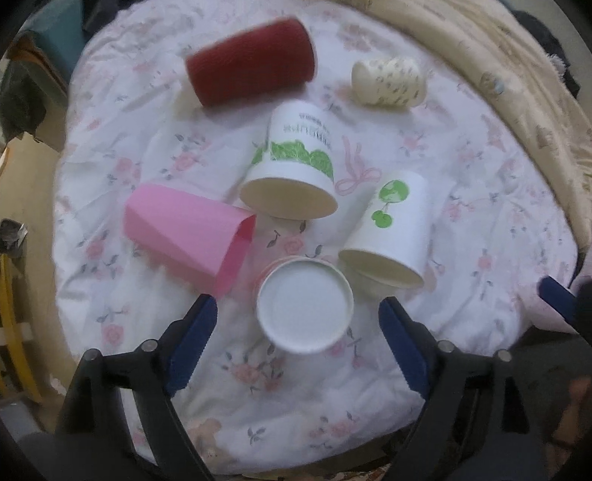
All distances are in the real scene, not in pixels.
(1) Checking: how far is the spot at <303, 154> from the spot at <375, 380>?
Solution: roughly 19.7 cm
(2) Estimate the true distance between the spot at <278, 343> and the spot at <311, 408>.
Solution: roughly 11.0 cm
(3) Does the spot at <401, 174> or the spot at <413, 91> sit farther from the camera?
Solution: the spot at <413, 91>
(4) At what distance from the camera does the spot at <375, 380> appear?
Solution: roughly 17.3 cm
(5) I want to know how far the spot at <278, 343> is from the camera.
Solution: roughly 11.6 cm
